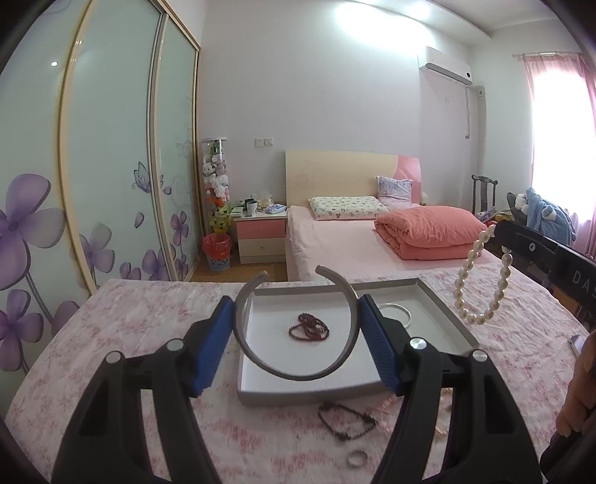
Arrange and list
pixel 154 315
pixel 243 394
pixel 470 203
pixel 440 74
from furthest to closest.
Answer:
pixel 470 203, pixel 440 74, pixel 154 315, pixel 243 394

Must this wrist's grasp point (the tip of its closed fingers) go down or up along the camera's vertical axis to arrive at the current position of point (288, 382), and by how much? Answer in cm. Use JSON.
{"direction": "down", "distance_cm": 13.8}

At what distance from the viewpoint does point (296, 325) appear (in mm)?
340

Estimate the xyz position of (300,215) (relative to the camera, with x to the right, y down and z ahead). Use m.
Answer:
(0.024, -0.242, 1.965)

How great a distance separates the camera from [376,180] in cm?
218.5

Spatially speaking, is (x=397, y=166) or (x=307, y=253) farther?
(x=397, y=166)

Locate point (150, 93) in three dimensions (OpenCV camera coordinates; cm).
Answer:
(-95.0, -96.9, 101.5)

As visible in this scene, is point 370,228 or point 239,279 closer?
point 370,228

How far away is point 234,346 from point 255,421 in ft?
0.416

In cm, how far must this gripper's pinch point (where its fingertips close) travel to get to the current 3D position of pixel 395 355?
7.2

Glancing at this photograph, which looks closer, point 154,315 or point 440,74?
point 154,315

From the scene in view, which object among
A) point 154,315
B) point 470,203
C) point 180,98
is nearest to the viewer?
point 154,315

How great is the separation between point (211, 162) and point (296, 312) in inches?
73.85

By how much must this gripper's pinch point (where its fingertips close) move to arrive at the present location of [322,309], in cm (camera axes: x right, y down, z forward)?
(4.4, 8.0, 25.2)

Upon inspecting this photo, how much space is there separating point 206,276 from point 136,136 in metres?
1.298

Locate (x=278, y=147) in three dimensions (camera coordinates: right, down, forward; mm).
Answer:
(-179, -921, 2081)

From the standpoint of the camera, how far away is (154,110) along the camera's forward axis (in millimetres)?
1072

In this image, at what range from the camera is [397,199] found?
2.122 m

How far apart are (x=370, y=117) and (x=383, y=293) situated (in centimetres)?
221.6

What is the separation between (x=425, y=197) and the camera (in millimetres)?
2281

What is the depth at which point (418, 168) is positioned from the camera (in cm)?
218.6

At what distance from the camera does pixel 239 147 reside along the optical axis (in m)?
2.040

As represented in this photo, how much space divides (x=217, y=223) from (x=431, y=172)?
244.6 centimetres

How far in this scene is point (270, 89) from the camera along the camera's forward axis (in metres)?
1.847

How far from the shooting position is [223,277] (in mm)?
1868

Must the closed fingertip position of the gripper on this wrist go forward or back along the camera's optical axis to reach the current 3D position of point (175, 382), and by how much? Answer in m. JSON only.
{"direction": "back", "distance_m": 0.077}

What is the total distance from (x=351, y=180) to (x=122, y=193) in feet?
6.422
